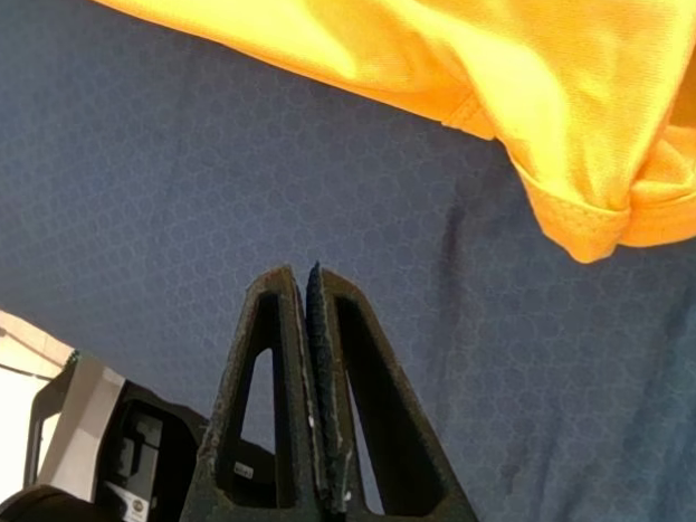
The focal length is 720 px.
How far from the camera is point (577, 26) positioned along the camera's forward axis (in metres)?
0.182

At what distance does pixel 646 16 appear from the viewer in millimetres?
170

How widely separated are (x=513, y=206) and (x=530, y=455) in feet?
0.255

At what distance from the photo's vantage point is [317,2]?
0.223m

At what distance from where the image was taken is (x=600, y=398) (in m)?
0.213

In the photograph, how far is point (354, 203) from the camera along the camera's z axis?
0.239 m

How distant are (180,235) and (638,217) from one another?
0.536 ft

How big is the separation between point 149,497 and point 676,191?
27.24 inches

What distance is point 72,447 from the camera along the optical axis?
72.9cm

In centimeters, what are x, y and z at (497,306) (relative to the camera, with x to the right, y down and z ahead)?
(4.3, 1.4, 22.2)

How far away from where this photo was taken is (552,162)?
17.1 cm

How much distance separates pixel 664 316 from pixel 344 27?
119 millimetres

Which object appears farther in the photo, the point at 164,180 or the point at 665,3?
the point at 164,180

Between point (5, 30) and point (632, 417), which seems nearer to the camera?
point (632, 417)

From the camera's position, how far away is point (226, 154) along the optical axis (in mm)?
259

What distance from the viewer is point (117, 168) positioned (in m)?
0.283

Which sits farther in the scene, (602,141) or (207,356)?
(207,356)

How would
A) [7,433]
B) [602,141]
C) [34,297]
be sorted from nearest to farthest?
[602,141], [34,297], [7,433]

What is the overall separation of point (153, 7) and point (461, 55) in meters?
0.113

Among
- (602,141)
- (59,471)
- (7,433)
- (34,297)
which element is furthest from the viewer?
(7,433)

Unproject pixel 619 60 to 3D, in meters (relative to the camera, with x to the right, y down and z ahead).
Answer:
(0.059, -0.044, 0.172)

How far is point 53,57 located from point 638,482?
0.265 meters

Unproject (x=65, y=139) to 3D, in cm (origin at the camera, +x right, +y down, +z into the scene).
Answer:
(-12.0, -5.2, 29.3)
